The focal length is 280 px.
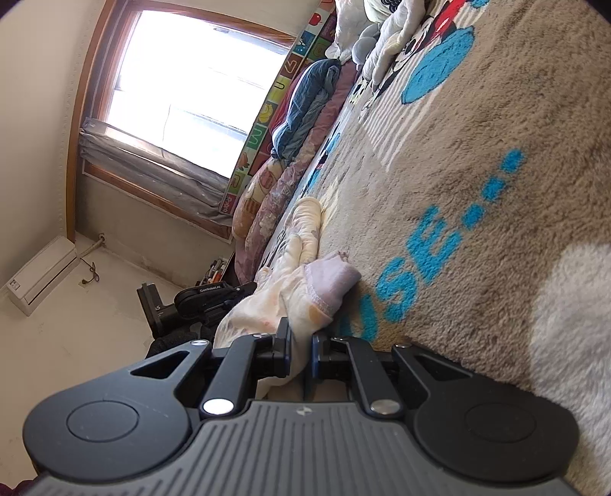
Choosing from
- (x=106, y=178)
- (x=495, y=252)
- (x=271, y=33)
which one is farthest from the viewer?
(x=106, y=178)

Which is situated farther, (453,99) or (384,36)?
(384,36)

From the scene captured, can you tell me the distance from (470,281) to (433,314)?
0.018 metres

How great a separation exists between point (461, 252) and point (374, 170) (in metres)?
0.163

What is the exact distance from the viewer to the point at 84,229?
7.629 ft

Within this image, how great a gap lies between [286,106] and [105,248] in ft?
7.412

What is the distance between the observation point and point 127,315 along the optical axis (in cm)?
202.7

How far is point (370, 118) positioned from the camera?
0.353 m

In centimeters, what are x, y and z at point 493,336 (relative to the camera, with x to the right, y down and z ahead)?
(5.0, 2.1, 6.0)

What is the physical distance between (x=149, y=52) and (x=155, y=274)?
6.526 ft

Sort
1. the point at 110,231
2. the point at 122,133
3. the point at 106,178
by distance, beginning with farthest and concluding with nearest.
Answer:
the point at 110,231
the point at 106,178
the point at 122,133

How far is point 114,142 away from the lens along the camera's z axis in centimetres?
169.3

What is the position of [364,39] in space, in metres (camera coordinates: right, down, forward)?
(0.215, -0.755, 0.753)

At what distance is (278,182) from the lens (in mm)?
1412

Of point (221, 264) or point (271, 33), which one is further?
point (221, 264)

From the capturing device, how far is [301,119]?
121.6 centimetres

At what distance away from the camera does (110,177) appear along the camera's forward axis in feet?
6.479

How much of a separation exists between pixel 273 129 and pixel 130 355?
1905 millimetres

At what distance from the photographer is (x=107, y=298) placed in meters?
2.033

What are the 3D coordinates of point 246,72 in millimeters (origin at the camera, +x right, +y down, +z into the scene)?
(-373, -1243, 1595)

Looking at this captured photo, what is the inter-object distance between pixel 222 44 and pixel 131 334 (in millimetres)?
2267

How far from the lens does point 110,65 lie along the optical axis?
1.459 m

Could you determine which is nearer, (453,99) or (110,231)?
(453,99)
